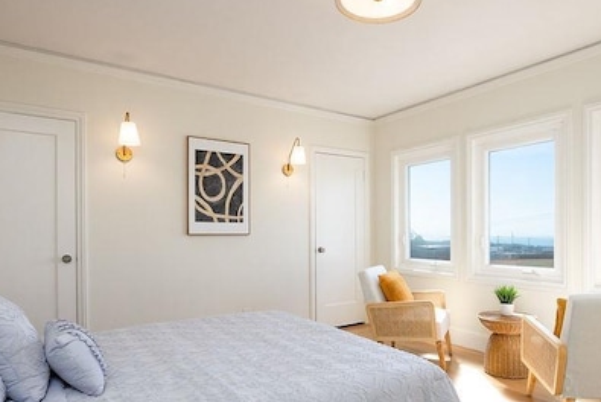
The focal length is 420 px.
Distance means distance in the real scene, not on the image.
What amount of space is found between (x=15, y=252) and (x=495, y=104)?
4.38 m

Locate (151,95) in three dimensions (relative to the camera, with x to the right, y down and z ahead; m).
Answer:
(-1.35, -0.95, 4.15)

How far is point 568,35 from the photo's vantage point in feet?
10.3

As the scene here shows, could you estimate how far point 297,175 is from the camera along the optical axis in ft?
16.1

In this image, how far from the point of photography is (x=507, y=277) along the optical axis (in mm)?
3791

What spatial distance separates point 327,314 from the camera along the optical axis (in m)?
4.96

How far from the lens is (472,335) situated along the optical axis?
400 centimetres

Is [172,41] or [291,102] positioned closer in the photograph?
[172,41]

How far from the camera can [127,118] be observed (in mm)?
3901

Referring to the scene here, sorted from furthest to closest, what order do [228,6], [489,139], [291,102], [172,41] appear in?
[291,102] > [489,139] > [172,41] > [228,6]

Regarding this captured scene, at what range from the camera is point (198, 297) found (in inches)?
166

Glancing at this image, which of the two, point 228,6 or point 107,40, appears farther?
point 107,40

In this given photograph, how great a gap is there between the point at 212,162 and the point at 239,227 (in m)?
0.71

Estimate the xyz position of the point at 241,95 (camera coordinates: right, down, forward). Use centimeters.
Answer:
(-59, -108, 460)

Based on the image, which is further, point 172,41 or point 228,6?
point 172,41

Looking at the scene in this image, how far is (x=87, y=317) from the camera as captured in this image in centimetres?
369

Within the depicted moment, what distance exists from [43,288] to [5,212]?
2.15ft

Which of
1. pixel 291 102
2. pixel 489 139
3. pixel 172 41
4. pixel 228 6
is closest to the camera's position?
pixel 228 6

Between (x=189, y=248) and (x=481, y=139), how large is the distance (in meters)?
3.10

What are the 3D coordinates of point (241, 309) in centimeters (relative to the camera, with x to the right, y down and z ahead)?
(-61, 115, 440)

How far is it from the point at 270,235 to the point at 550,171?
9.35 feet

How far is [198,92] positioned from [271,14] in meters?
1.60

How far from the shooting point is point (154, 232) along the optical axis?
13.3 ft
